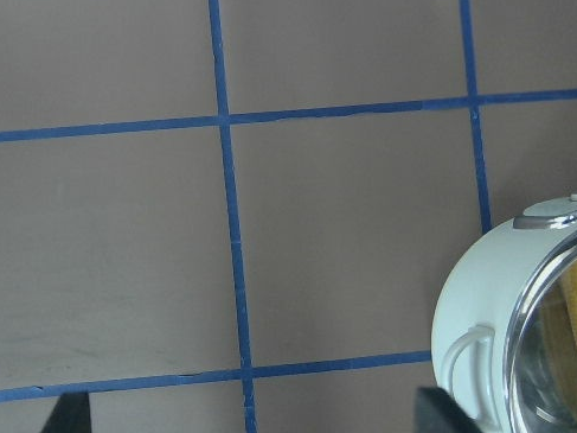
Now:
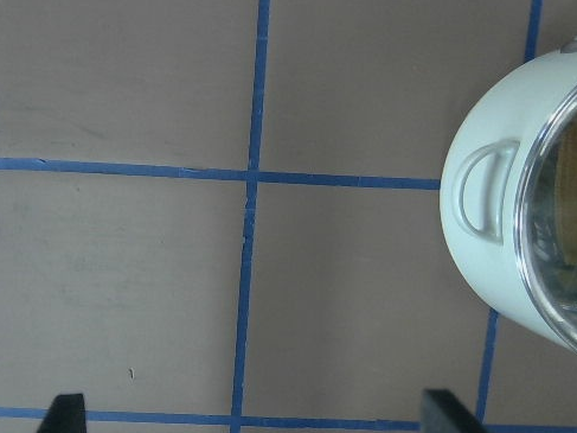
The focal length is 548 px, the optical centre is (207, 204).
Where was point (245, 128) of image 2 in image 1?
[233, 328]
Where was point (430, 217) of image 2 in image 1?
hidden
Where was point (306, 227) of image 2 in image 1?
[307, 417]
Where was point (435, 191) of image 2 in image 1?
[428, 362]
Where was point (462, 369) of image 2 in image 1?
out of view
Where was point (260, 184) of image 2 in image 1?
[255, 380]
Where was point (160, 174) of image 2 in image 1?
[156, 385]
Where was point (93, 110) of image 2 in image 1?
[84, 331]
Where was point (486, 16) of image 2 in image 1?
[439, 192]
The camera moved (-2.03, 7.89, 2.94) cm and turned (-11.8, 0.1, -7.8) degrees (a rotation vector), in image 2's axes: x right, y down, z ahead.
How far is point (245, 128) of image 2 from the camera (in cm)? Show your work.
In image 1: (233, 328)
Lens distortion: small
Corrected for the turn = (233, 328) rotated by (11.8, -0.1, 7.8) degrees = (222, 216)
Disparity in y = 216 − 128 = 88 px
Pixels from centre = 216 − 204 = 12 px
Depth = (focal length × move down − pixels from centre × move ahead) ÷ disparity = (548 × 7.89 − 12 × 2.94) ÷ 88 = (4323.72 − 35.28) ÷ 88 = 4288.44 ÷ 88 = 48.7 cm
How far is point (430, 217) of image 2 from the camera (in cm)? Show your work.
In image 1: hidden, so can't triangulate
Depth by eye ≈ 51.2 cm
